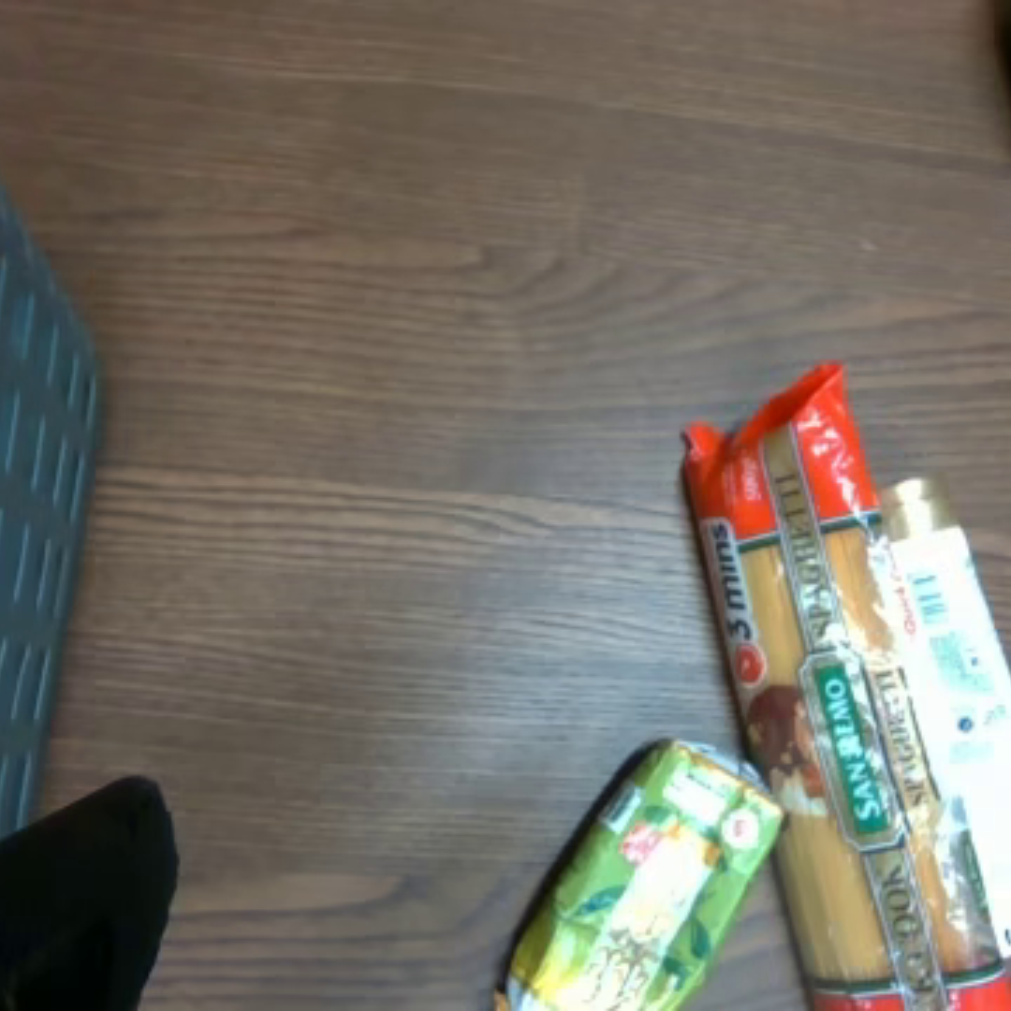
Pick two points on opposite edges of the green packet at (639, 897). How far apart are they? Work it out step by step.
Physical span ≈ 6.5 cm
Opposite edges: (571, 862), (721, 939)
Span in the image = √((721 - 571)² + (939 - 862)²) = 169 px
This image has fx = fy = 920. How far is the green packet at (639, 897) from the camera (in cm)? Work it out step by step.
Depth = focal length × physical span / span in the image = 920 × 6.5 / 169 = 35.4 cm
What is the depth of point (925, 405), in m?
0.46
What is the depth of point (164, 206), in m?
0.42
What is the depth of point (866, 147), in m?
0.49
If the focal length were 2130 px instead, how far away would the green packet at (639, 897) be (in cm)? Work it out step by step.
Depth = focal length × physical span / span in the image = 2130 × 6.5 / 169 = 81.9 cm
